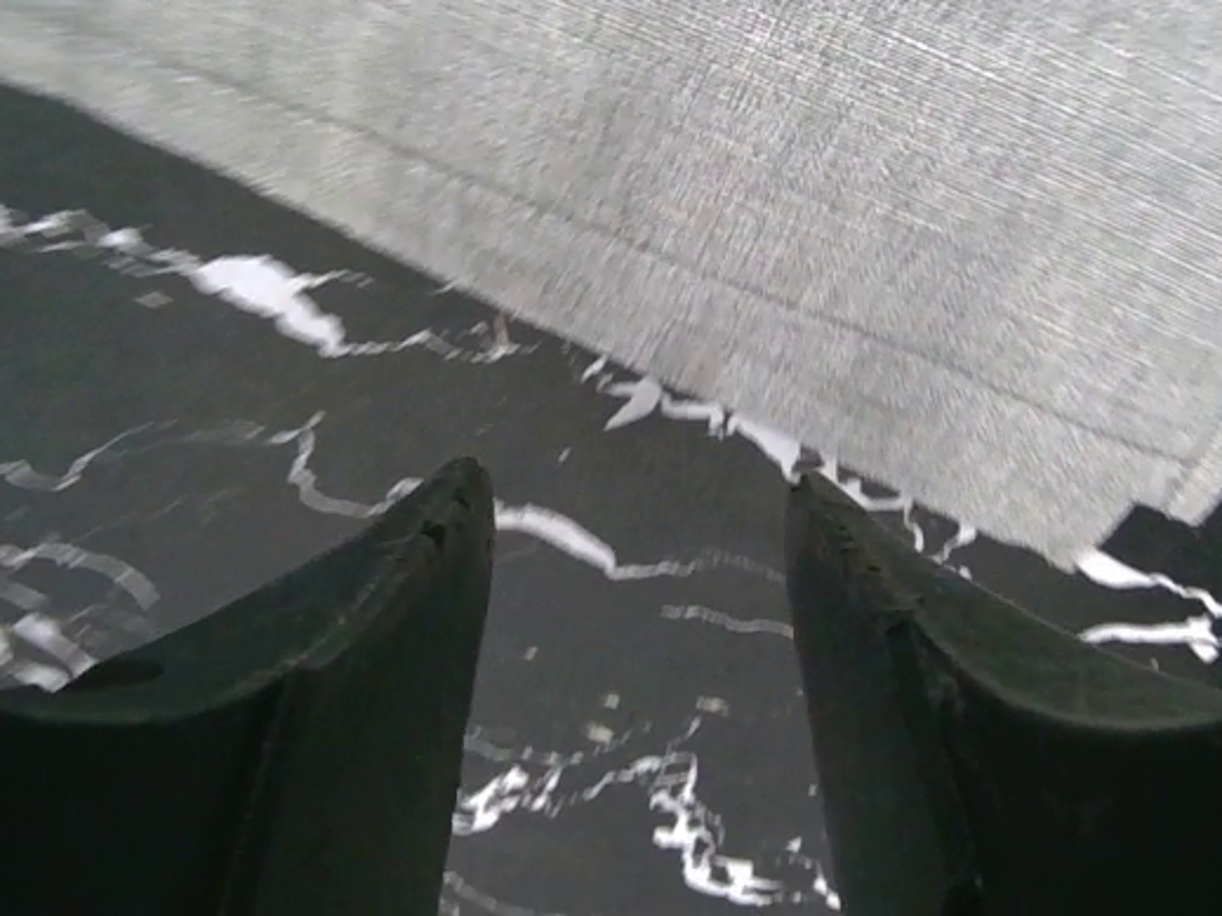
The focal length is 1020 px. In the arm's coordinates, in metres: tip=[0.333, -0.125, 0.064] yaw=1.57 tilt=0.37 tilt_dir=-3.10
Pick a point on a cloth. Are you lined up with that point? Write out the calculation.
Cloth: pixel (950, 104)
Spot straight below the gripper: (640, 345)
Error right in the image ≈ 0.049 m
Error up in the image ≈ 0.045 m
Image right, in the arm's axes = (cos(yaw), sin(yaw)) = (cos(1.57), sin(1.57)) = (0.001, 1.000)
Image up, in the arm's axes = (-sin(yaw), cos(yaw)) = (-1.000, 0.001)
Move = error right × image right + error up × image up = 0.049 × (0.001, 1.000) + 0.045 × (-1.000, 0.001) = (-0.045, 0.049) m
Target = tip + move = (0.333, -0.125) + (-0.045, 0.049) = (0.288, -0.076) m
Length of the move = √((-0.045)² + 0.049²) = 0.067 m
Lined up (within 0.02 m)? 0.067 ≥ 0.02, so no
